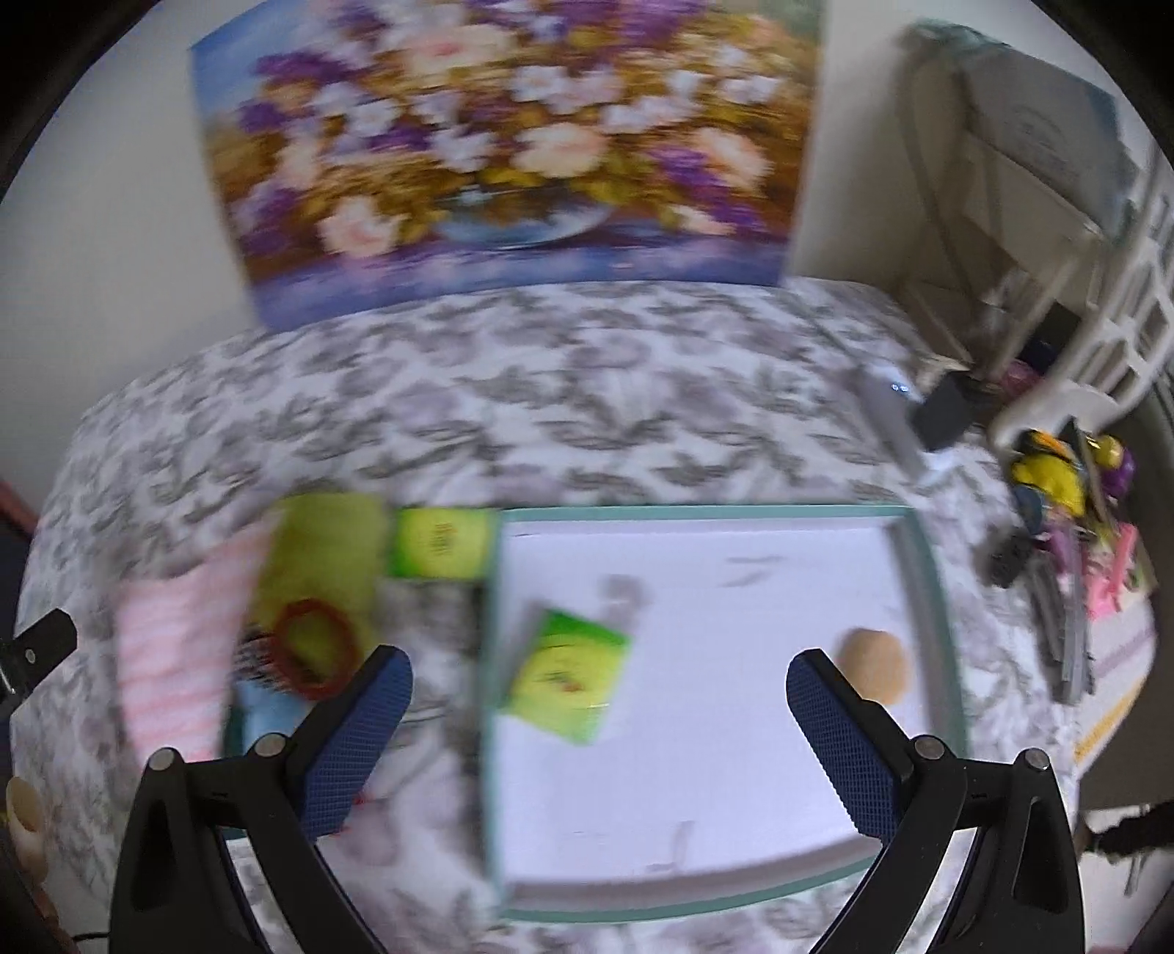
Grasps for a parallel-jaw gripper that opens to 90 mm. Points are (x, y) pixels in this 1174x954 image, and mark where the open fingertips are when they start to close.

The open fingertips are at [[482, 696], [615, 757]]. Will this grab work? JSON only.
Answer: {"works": false, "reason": "blocked"}

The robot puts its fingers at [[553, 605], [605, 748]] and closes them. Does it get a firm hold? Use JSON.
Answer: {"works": true}

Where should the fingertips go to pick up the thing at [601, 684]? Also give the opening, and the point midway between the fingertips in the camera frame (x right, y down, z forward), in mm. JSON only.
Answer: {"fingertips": [[531, 619], [608, 738]], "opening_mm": 81, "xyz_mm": [-15, 89, 238]}

